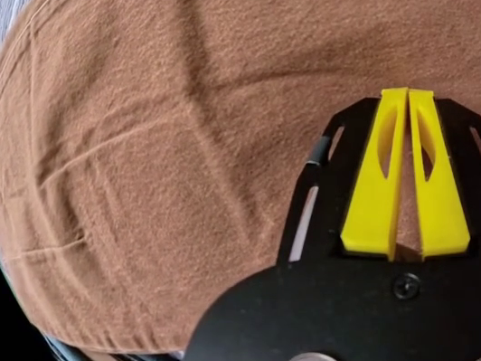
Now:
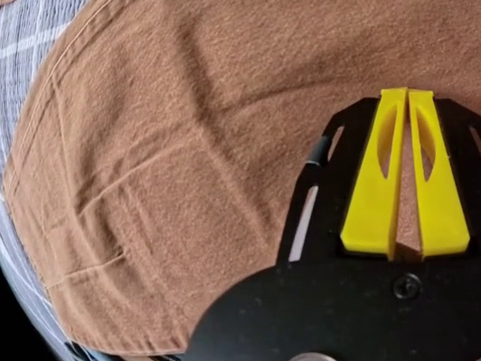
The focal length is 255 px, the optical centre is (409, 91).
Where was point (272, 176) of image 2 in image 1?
[263, 166]
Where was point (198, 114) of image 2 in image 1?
[189, 88]
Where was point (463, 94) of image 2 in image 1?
[461, 100]
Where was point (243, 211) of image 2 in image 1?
[226, 201]
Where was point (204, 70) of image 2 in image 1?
[203, 40]
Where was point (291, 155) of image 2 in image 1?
[286, 144]
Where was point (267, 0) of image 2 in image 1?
out of view
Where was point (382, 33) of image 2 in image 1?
[394, 31]
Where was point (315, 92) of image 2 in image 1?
[320, 81]
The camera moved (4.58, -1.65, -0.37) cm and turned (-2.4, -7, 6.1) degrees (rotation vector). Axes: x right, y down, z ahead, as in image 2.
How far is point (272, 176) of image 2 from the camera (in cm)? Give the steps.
Match in image 1: (263, 166)
Lens distortion: too large to triangulate
Depth ~ 27.7 cm
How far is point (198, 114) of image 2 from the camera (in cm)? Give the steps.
Match in image 1: (189, 88)
Lens distortion: too large to triangulate
Depth ~ 24.1 cm
